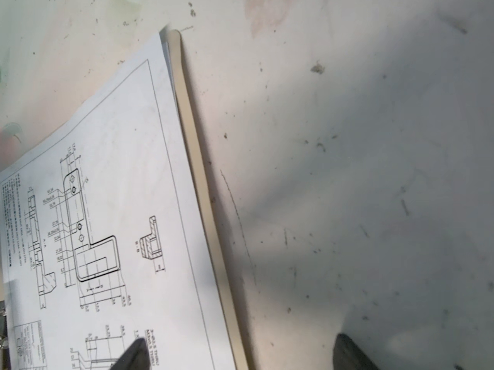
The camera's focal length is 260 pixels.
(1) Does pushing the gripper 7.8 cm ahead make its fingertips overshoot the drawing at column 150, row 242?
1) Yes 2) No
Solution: 1
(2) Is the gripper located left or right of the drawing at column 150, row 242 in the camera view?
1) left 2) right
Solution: 2
